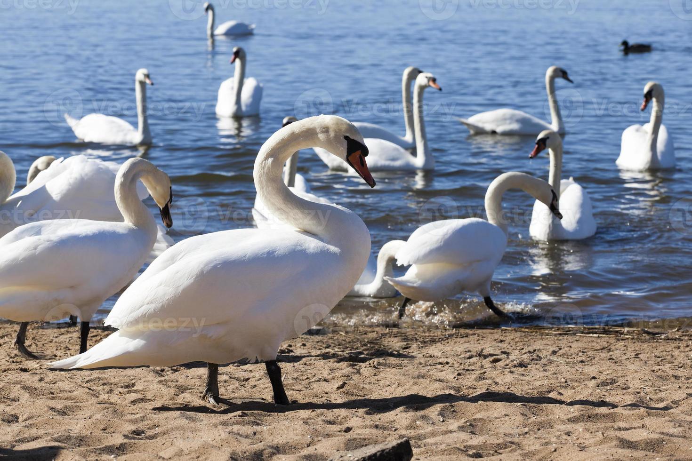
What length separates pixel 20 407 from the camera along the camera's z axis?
419 centimetres

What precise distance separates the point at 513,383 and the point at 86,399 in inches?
88.1

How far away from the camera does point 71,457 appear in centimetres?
344

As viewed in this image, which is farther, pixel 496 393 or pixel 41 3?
pixel 41 3

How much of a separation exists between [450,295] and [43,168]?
4389mm

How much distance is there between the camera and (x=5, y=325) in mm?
6406

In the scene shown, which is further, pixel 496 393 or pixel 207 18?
pixel 207 18

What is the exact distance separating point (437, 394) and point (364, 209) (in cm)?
615

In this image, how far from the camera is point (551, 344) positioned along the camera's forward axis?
236 inches

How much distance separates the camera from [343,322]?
6977mm

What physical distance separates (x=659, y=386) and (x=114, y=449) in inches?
110

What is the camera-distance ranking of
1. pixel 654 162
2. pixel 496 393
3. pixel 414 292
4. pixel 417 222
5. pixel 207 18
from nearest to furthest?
1. pixel 496 393
2. pixel 414 292
3. pixel 417 222
4. pixel 654 162
5. pixel 207 18

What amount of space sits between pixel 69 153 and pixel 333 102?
17.5 ft

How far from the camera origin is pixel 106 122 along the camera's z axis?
14250mm

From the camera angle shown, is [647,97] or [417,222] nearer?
[417,222]

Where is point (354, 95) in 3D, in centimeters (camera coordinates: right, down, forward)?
(17, -277, 1772)

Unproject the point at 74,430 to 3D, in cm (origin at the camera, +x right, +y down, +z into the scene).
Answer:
(-119, 87, 379)

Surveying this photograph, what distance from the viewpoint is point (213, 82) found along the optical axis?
2086 centimetres

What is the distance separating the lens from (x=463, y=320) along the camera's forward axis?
7.11 metres

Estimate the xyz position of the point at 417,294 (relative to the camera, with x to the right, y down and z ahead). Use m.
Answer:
(0.55, 0.49, 6.68)

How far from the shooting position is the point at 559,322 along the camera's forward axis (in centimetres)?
684

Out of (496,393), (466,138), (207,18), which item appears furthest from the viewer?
(207,18)

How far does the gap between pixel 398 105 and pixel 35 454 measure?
14.5 meters
